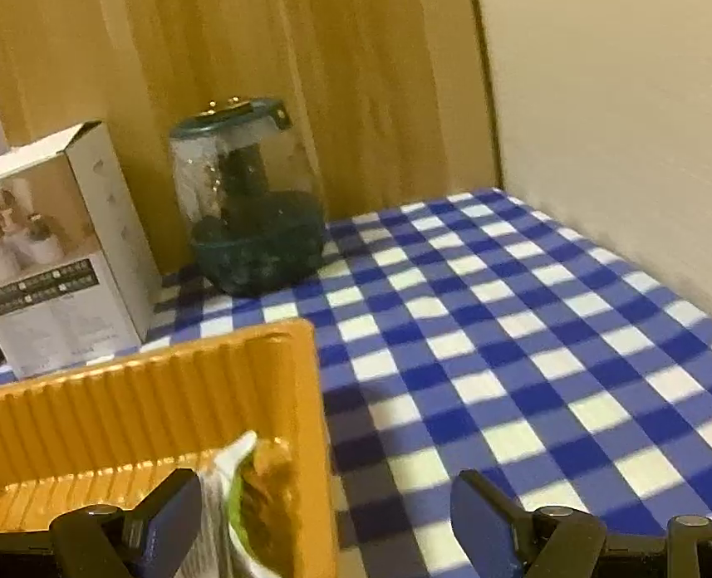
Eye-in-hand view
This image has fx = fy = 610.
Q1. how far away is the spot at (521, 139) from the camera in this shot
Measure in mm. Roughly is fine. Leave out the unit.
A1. 623

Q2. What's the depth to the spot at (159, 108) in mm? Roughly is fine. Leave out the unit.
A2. 572

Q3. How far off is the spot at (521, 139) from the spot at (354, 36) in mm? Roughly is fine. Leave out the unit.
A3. 201

